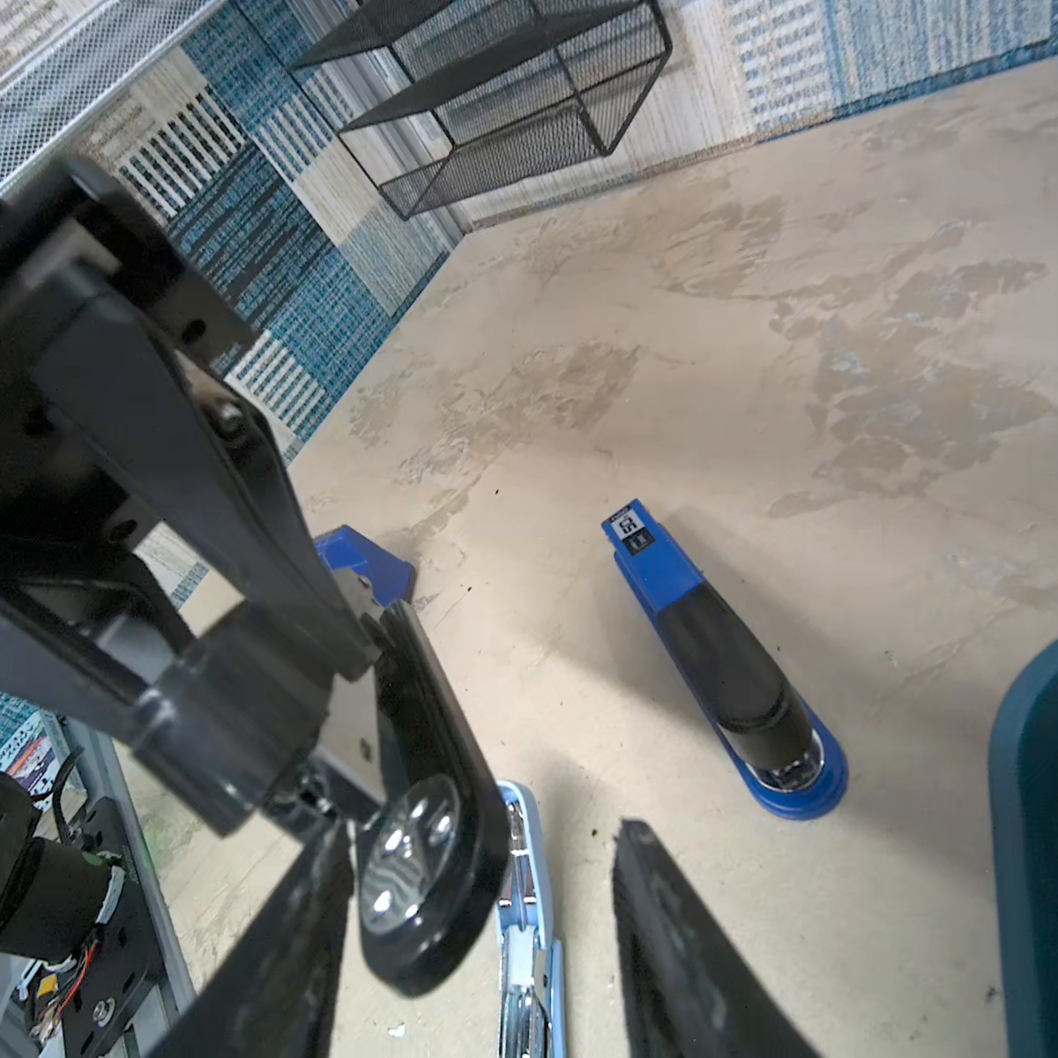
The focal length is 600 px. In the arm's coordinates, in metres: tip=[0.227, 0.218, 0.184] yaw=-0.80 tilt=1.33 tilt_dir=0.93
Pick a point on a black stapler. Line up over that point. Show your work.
Black stapler: pixel (432, 860)
Spot straight below the gripper: (772, 1029)
Offset right in the picture ≈ -0.014 m
Offset up in the picture ≈ 0.005 m
Picture right, in the arm's axes = (cos(yaw), sin(yaw)) = (cos(-0.80), sin(-0.80)) = (0.697, -0.717)
Picture up, in the arm's axes = (-sin(yaw), cos(yaw)) = (0.717, 0.697)
Move = offset right * picture right + offset up * picture up = -0.014 * (0.697, -0.717) + 0.005 * (0.717, 0.697) = (-0.006, 0.014) m
Goal = tip + move = (0.227, 0.218) + (-0.006, 0.014) = (0.221, 0.232) m
Distance to move = sqrt((-0.006)^2 + 0.014^2) = 0.015 m
Lined up to begin with (within 0.02 m)? 0.015 < 0.02, so yes
